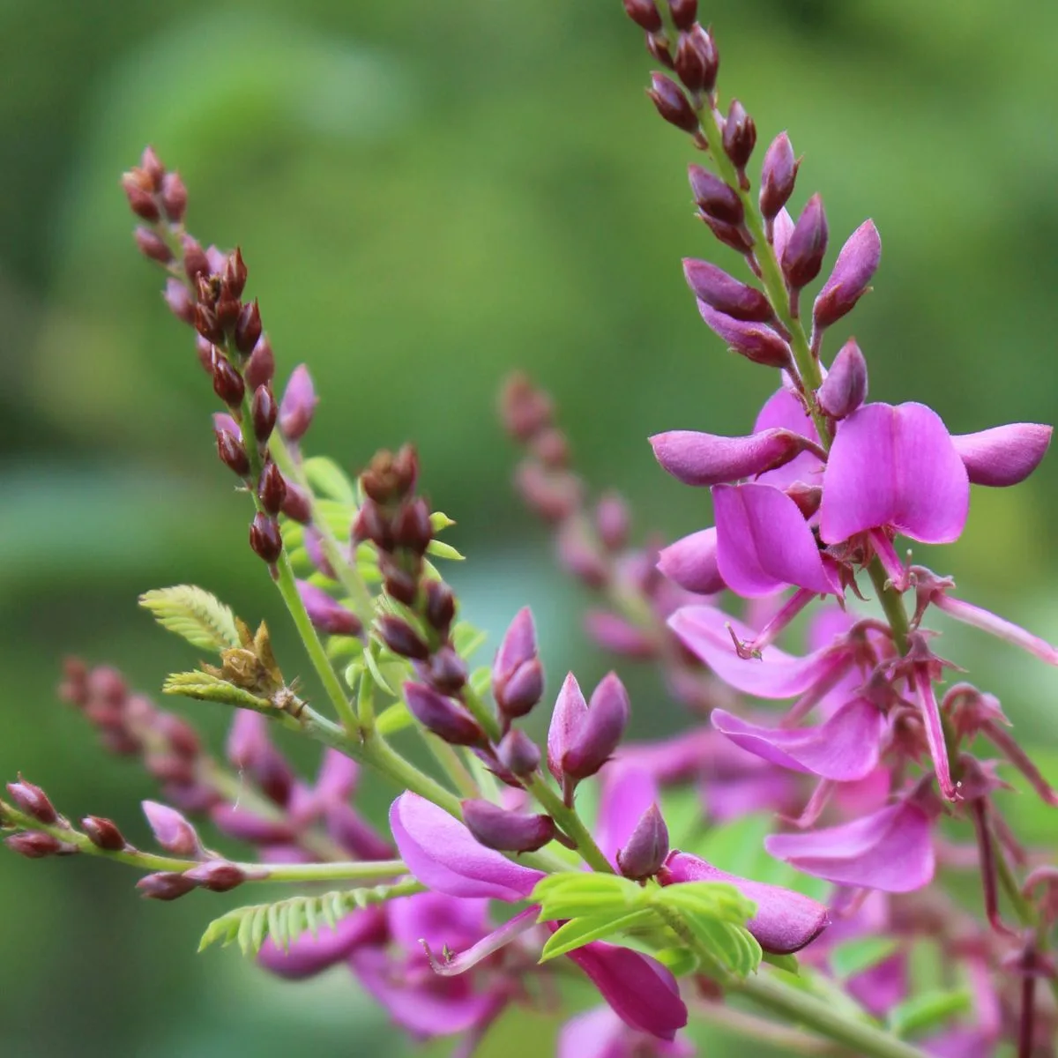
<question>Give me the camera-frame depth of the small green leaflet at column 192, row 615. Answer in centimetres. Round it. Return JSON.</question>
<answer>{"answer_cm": 15}</answer>
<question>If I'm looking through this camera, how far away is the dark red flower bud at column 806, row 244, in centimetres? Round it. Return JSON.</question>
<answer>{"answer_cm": 14}</answer>
